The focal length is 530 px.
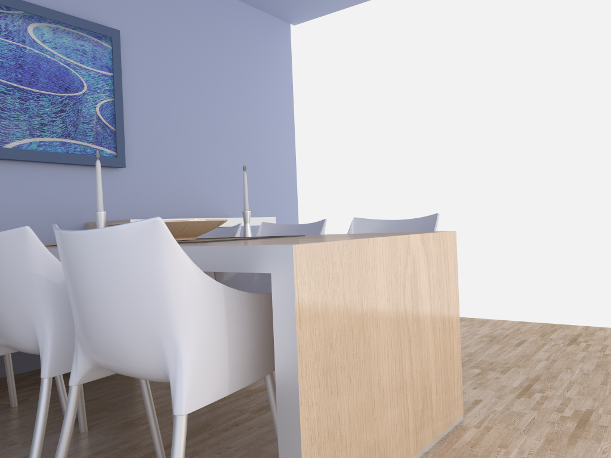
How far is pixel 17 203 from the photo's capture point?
2.98 m

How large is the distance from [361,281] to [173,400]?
58 cm

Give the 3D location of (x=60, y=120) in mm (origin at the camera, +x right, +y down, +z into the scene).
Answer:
(-1450, -641, 3132)

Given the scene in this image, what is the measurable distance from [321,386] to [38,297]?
0.84 meters

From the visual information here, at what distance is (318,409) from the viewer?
1.27 meters

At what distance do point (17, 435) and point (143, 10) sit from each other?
2869mm

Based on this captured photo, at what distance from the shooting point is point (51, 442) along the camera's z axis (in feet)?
6.40

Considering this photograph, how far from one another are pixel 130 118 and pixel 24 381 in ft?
5.81

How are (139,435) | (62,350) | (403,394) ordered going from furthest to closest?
(139,435) > (403,394) > (62,350)

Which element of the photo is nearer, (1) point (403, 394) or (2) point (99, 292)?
(2) point (99, 292)

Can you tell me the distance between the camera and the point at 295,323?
3.97 ft

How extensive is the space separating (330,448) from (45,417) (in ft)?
2.63

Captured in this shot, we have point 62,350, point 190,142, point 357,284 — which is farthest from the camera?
point 190,142

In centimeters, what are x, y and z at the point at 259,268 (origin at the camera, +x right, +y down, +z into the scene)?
(-11, 9, 127)

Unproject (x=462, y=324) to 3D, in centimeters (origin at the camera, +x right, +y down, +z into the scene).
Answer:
(114, 69, 385)

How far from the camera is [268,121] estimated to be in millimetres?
4754

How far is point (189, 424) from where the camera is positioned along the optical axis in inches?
81.8

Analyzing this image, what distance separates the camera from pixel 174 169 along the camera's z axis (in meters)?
3.89

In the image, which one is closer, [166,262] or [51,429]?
[166,262]

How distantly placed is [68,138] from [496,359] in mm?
2759

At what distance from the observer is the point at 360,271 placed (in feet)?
4.73

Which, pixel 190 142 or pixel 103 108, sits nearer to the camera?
pixel 103 108

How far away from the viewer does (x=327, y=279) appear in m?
1.31
